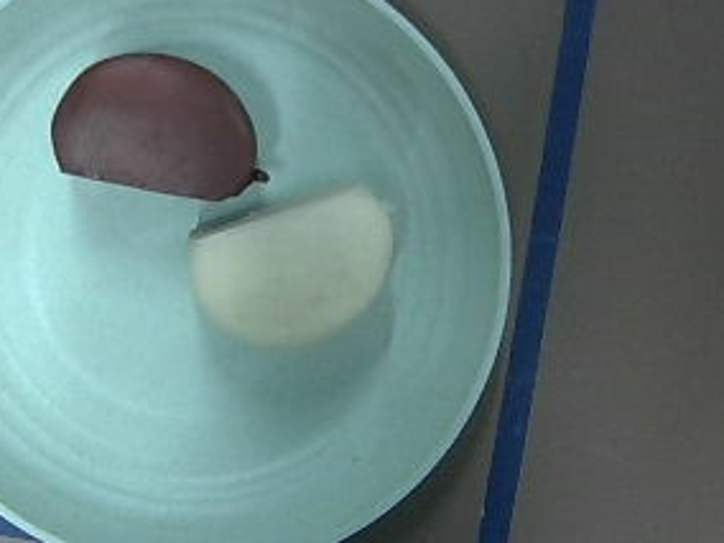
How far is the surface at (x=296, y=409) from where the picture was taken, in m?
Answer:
0.40 m
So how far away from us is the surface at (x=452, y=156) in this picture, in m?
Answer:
0.38 m
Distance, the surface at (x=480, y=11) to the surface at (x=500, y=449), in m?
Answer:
0.15 m
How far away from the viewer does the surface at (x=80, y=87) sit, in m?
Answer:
0.35 m
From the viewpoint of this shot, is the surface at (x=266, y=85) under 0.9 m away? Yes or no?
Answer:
yes
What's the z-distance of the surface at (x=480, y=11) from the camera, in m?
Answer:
0.40 m
